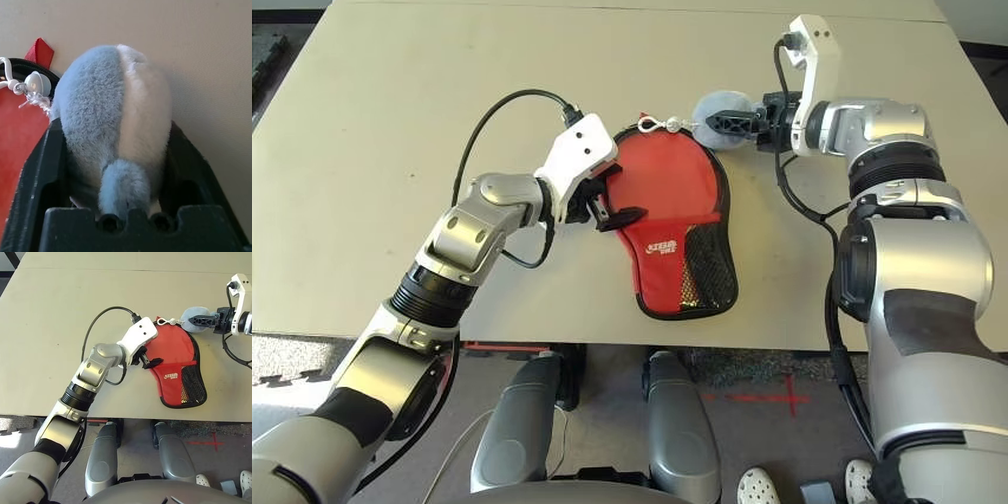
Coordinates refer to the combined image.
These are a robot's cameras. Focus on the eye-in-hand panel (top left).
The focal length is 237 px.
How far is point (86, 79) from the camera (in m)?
0.101
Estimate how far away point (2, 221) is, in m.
0.163
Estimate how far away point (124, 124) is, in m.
0.088
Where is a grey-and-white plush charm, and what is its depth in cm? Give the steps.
Pixel: (110, 102)
Endpoints: (61, 121), (168, 139)
Size in pixels = sqrt((168 - 61)^2 + (139 - 121)^2) = 109 px
Physical size ≈ 4.5 cm
Depth = focal length * physical size / size in pixels = 237 * 4.5 / 109 = 9.8 cm
